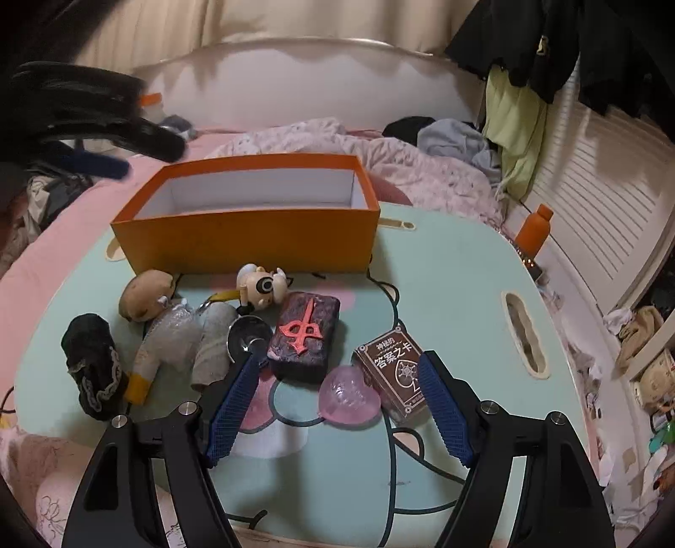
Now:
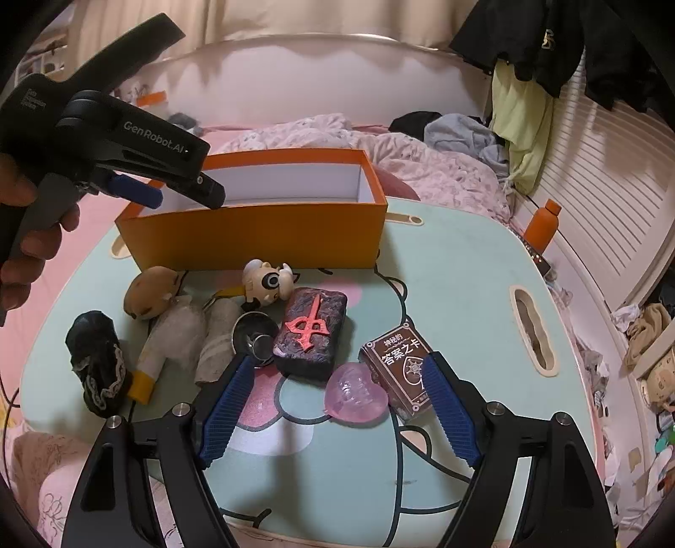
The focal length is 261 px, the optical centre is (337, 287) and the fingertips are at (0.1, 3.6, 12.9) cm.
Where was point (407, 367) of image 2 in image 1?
[399, 370]
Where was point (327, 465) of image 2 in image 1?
[323, 466]
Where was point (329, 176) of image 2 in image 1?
[322, 182]
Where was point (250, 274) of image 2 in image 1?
[244, 278]
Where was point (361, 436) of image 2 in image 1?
[354, 438]
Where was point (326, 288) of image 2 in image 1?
[319, 292]
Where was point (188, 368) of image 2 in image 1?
[184, 371]
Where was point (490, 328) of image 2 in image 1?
[481, 332]
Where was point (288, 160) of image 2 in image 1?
[282, 165]
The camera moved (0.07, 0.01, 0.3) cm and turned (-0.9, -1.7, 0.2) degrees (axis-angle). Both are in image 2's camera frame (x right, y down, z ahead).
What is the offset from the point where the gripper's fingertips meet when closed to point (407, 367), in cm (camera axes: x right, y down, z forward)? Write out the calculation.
Match in image 1: (399, 370)
Lens distortion: small
Corrected for the turn = (399, 370) rotated by (0.9, 1.7, -0.2) degrees = (407, 366)
Shift in y = 366 - 367 = -1 px, too small to triangulate
Depth ≈ 14.9 cm
Right of the camera ≈ 4.2 cm
Down from the camera ≈ 4.8 cm
From the fingertips = (right, down, depth) - fingertips = (4.2, 4.8, 14.9) - (0.1, 3.6, 12.9) = (4.1, 1.2, 2.0) cm
Between the fingers? no
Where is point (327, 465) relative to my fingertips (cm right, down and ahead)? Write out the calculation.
Match in image 1: (323, 466)
Lens distortion: too large to triangulate
Depth ≈ 12.4 cm
Right of the camera ≈ -0.6 cm
Down from the camera ≈ 10.2 cm
From the fingertips = (right, down, depth) - fingertips = (-0.6, 10.2, 12.4) - (0.1, 3.6, 12.9) = (-0.7, 6.6, -0.5) cm
Between the fingers? no
